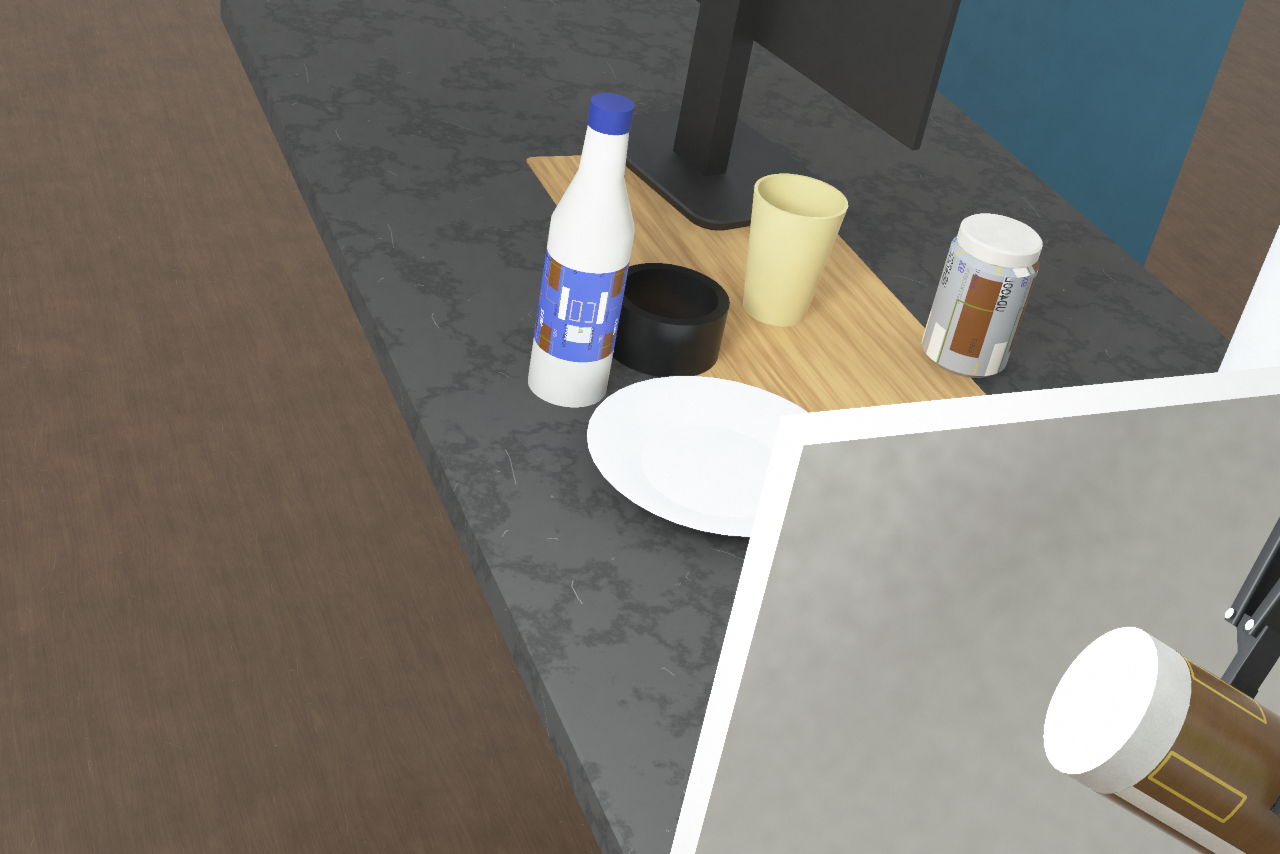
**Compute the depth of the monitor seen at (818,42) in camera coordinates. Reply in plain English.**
The monitor seen at (818,42) has a depth from the camera of 1.42 metres.

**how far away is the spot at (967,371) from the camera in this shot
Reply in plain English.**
The camera depth at the spot at (967,371) is 1.34 metres.

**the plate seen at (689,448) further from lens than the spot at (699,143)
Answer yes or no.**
No

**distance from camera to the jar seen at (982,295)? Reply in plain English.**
The camera is separated from the jar seen at (982,295) by 1.30 metres.

